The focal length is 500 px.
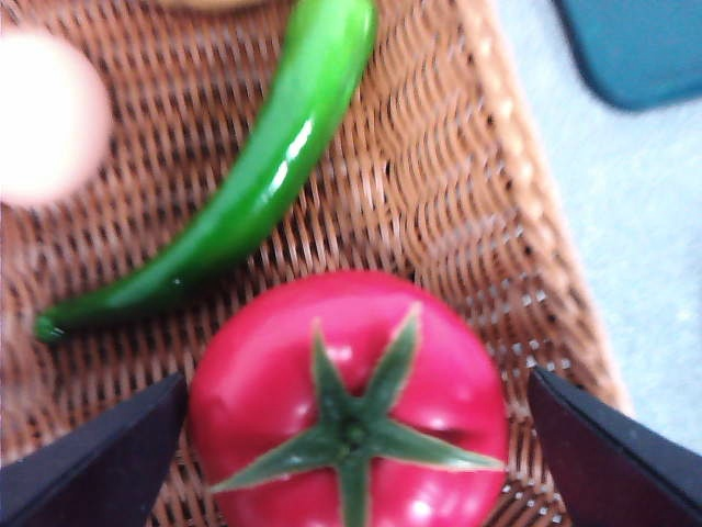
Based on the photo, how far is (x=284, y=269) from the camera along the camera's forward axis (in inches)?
7.42

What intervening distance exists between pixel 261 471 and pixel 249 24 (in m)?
0.174

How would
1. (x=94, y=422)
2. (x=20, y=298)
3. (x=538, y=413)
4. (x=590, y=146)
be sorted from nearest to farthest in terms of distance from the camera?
(x=94, y=422), (x=538, y=413), (x=20, y=298), (x=590, y=146)

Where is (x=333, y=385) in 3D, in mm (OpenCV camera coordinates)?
(-6, 27, 112)

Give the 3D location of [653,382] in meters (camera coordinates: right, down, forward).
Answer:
(0.120, 0.049, 0.205)

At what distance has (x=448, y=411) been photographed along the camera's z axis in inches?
4.58

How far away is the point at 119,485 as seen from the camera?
0.311 ft

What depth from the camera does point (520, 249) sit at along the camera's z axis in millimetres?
149

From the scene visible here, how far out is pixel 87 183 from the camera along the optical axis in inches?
6.66

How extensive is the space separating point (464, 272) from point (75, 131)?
0.133 metres

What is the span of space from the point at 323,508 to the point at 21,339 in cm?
11.7

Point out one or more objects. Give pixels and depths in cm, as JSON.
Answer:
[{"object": "tomato", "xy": [351, 396], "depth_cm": 11.2}, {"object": "green pepper", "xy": [263, 166], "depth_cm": 16.7}, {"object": "pale pink fruit", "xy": [43, 116], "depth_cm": 15.1}]

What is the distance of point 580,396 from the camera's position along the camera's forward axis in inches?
4.11

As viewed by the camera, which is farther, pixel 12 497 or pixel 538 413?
pixel 538 413

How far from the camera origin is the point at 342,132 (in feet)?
0.665

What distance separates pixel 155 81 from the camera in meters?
0.196

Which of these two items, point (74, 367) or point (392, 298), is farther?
point (74, 367)
